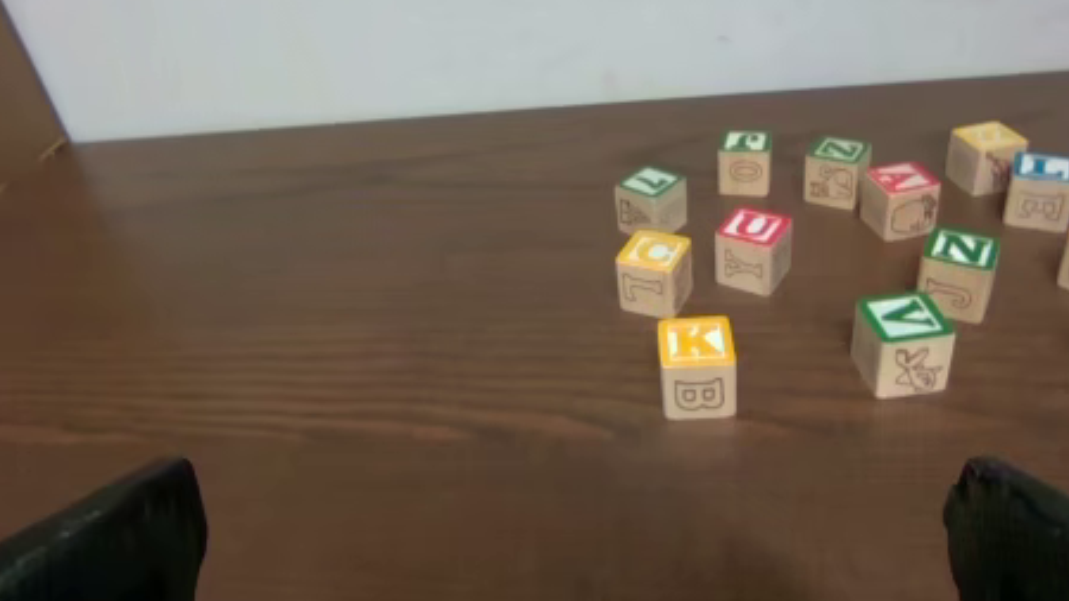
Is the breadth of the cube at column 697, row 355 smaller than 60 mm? Yes.
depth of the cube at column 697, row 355 310 mm.
